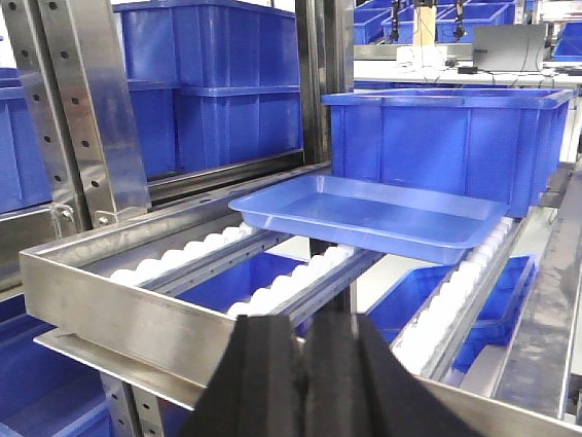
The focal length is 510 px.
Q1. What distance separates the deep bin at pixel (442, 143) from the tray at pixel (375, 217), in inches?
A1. Around 6.4 inches.

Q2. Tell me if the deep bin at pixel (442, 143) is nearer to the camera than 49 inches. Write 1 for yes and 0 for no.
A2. 1

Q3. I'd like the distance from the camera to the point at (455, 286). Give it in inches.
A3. Around 19.8 inches.

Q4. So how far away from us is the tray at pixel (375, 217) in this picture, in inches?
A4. Around 27.5 inches.

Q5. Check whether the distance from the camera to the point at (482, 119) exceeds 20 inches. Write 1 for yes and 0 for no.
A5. 1

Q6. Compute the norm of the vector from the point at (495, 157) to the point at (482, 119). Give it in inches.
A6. Around 2.3 inches.

